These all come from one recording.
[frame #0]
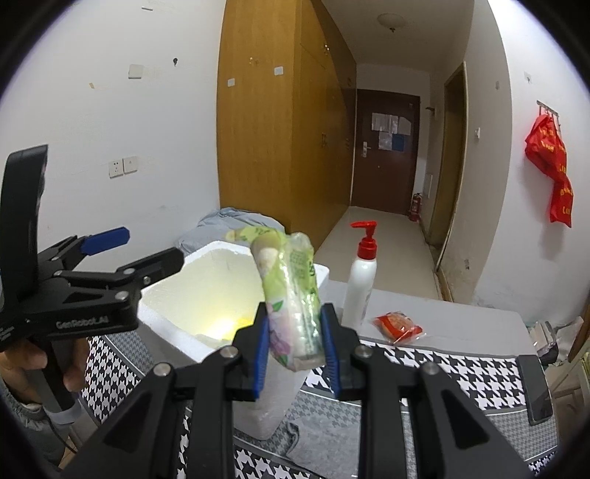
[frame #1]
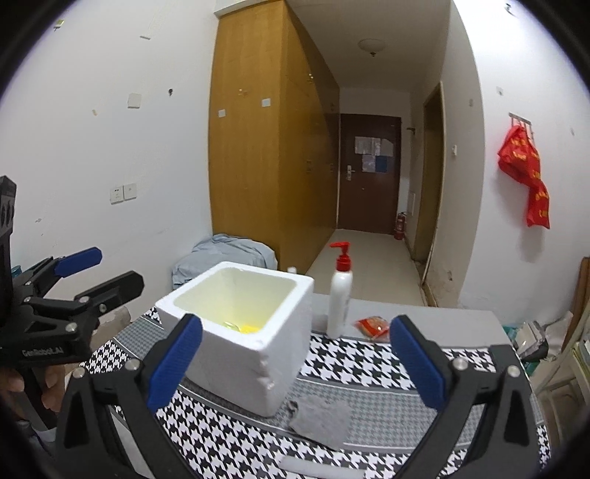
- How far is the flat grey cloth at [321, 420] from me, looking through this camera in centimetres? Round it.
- The flat grey cloth at [321, 420] sits about 24 cm away.
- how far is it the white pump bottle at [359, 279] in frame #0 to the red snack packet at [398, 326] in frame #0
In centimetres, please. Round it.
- Estimated: 13 cm.
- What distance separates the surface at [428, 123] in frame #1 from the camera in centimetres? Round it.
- 198 cm or so.
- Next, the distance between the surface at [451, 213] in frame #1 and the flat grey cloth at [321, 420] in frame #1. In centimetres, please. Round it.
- Roughly 173 cm.
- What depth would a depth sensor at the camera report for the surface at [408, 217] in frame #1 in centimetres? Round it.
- It's about 320 cm away.
